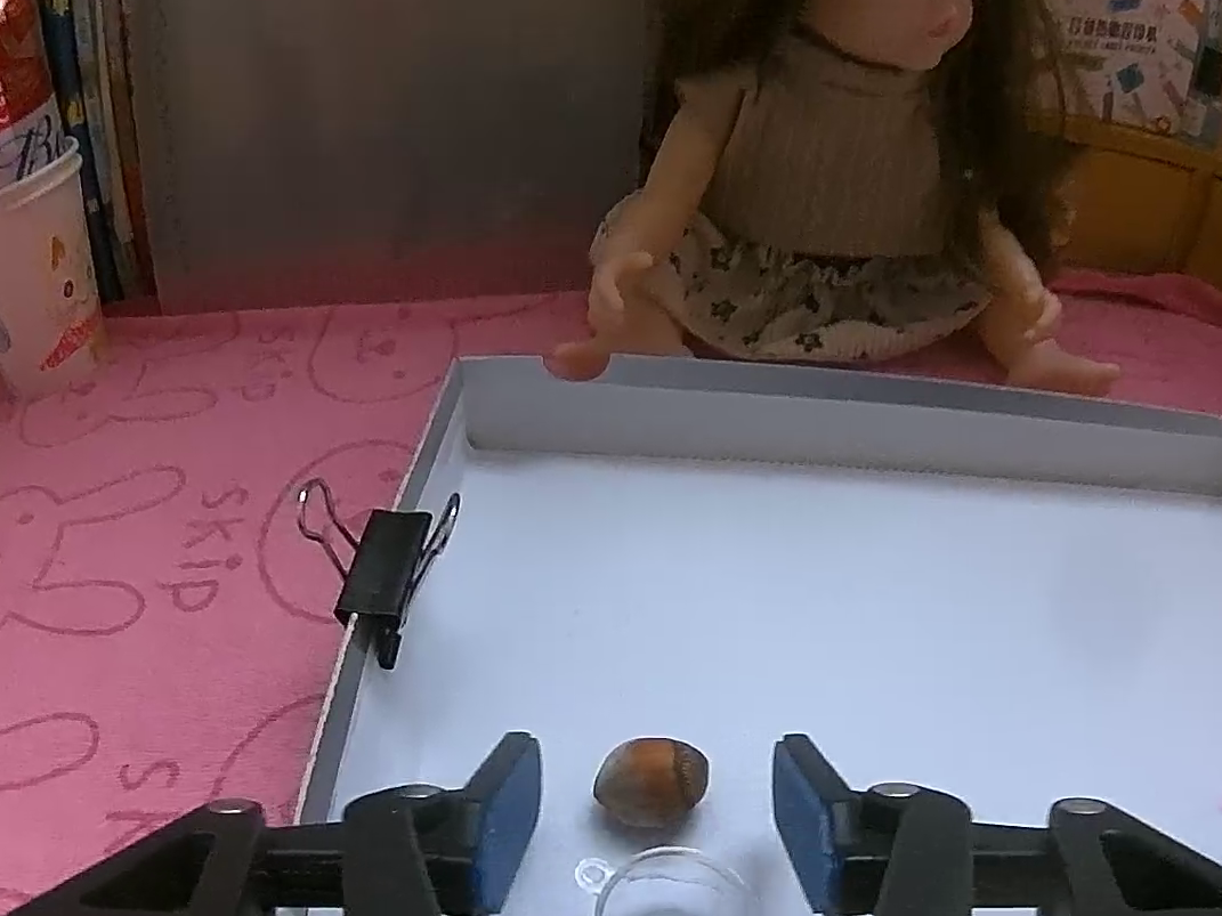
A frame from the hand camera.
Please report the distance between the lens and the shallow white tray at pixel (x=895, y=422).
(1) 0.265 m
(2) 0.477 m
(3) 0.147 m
1
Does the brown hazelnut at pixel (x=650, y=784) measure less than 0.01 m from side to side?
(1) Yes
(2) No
2
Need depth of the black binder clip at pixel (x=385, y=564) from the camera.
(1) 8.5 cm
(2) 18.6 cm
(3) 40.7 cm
2
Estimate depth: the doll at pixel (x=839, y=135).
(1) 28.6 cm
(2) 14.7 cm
1
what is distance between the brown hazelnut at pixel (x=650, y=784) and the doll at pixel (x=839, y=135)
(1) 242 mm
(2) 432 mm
1
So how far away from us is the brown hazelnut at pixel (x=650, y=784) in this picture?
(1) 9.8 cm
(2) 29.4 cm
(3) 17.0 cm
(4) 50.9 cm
3
